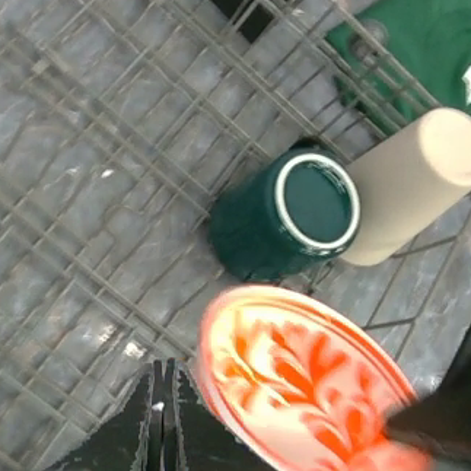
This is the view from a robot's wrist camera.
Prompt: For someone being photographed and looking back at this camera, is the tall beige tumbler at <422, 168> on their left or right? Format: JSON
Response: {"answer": "left"}

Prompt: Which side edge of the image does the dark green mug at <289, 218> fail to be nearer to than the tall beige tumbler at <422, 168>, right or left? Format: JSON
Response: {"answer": "right"}

